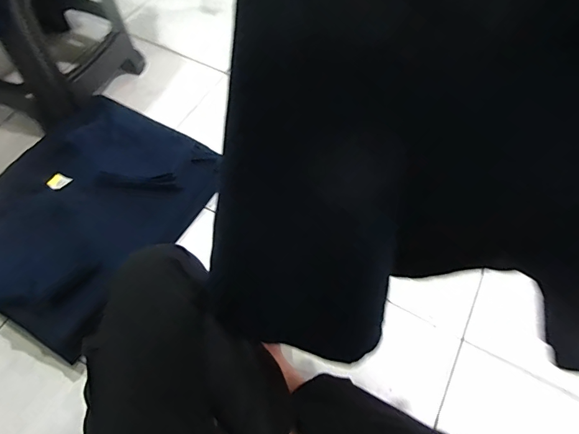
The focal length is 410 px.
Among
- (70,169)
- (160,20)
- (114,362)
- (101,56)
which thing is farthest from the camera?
(160,20)

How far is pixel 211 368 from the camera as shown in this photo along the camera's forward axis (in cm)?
59.5

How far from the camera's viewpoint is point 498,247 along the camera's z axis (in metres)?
0.527

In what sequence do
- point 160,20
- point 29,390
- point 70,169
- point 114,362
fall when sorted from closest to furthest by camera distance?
1. point 114,362
2. point 29,390
3. point 70,169
4. point 160,20

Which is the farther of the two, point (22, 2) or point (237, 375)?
point (22, 2)

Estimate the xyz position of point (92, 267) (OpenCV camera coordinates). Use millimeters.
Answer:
(-355, 90, 713)

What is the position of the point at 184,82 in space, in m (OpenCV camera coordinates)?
(-0.289, -0.368, 1.100)

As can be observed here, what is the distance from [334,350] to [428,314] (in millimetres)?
243

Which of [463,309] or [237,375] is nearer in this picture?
[237,375]

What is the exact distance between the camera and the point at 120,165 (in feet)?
2.657

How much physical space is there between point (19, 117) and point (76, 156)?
324 mm

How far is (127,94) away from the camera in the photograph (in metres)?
1.053

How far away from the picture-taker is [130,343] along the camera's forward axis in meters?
0.577

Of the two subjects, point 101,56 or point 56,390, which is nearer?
point 56,390

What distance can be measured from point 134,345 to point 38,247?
30.8cm

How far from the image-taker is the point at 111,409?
563 mm

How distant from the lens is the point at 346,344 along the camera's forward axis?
65.2 centimetres

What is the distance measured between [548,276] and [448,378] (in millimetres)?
366

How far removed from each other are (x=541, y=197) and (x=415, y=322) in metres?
0.378

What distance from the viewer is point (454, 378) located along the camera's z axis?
2.620 feet

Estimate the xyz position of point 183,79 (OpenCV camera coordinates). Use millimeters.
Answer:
(-292, -378, 1105)

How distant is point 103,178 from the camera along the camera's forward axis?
0.803 m

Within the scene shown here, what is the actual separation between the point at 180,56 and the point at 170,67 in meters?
0.047
